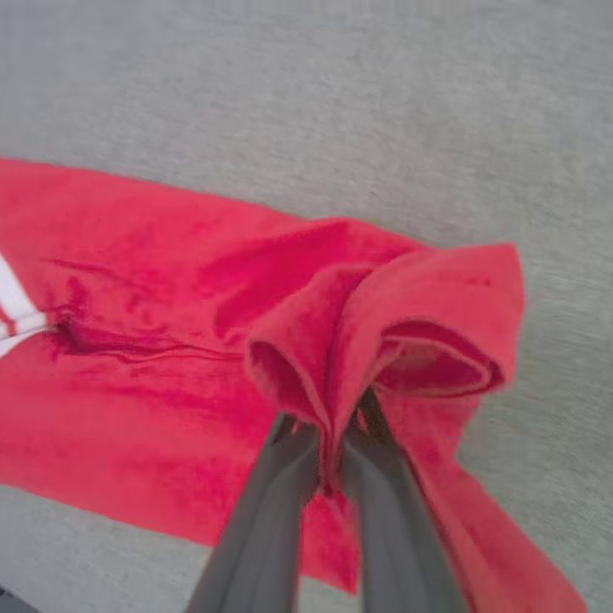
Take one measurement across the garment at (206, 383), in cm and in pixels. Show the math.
True size ≈ 14.0 cm
Edges: (176, 535), (243, 202)
Size in pixels = sqrt((243 - 176)^2 + (535 - 202)^2) = 340 px
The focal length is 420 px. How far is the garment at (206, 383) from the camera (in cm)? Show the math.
Depth = focal length * true size / size in pixels = 420 * 14.0 / 340 = 17.3 cm
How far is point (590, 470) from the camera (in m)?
0.150
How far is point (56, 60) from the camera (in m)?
0.211
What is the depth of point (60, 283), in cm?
17.4
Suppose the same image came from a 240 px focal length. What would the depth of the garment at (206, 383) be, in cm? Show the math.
Depth = focal length * true size / size in pixels = 240 * 14.0 / 340 = 9.9 cm
